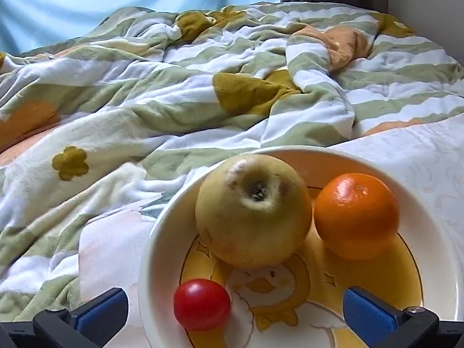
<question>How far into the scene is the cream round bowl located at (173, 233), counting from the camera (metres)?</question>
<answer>about 0.209 m</answer>
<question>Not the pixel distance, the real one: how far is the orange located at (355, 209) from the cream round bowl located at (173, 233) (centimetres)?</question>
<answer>about 11.2 cm</answer>
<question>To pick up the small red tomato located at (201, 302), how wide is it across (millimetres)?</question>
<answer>about 31 mm</answer>
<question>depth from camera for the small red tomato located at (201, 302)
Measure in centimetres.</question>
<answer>about 17.5 cm</answer>
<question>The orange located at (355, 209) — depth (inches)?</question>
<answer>about 7.4 in</answer>
